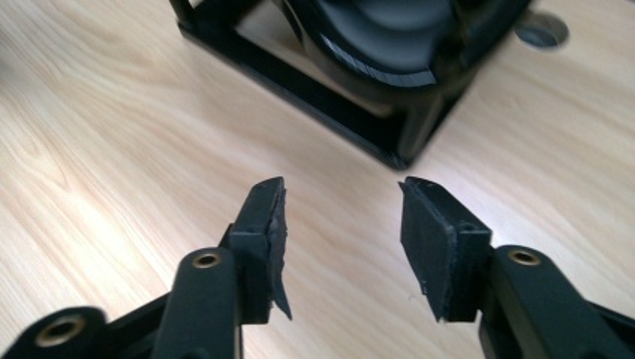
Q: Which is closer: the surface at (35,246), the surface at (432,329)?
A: surface at (432,329)
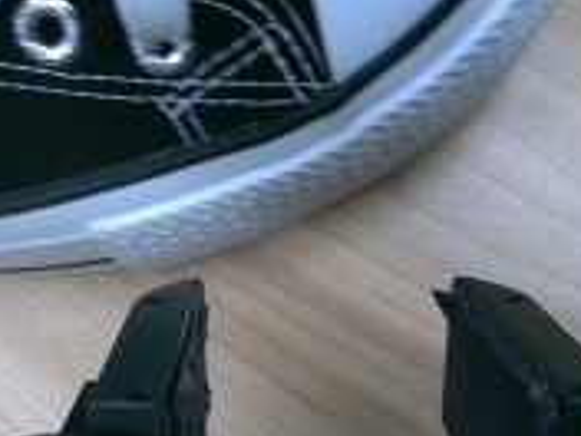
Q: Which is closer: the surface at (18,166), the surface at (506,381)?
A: surface at (506,381)
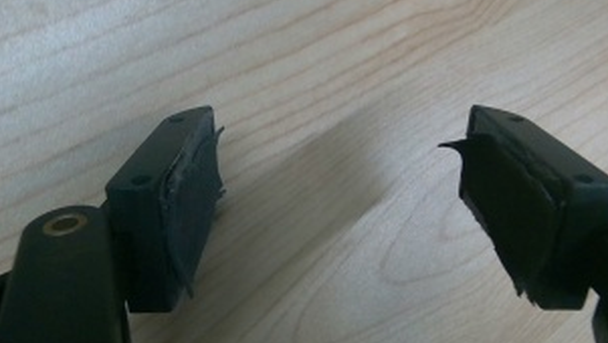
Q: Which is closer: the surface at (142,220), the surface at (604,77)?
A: surface at (142,220)
